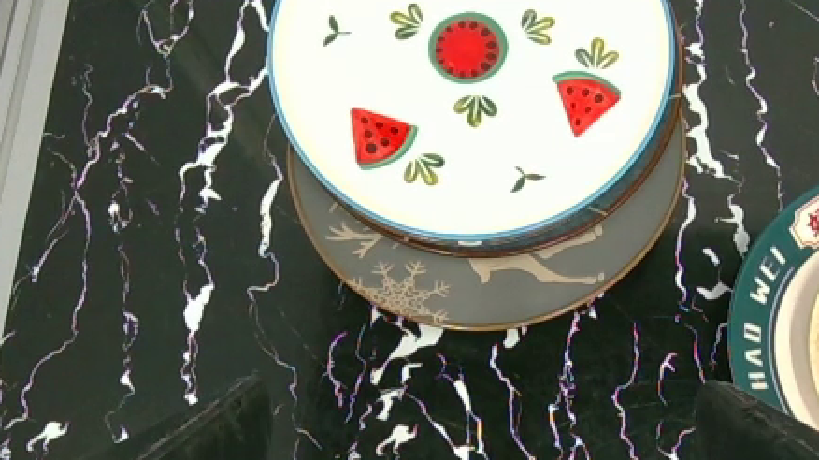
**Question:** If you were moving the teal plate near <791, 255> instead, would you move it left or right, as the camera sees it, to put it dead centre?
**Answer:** left

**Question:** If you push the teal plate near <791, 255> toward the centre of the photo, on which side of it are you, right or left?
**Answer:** right

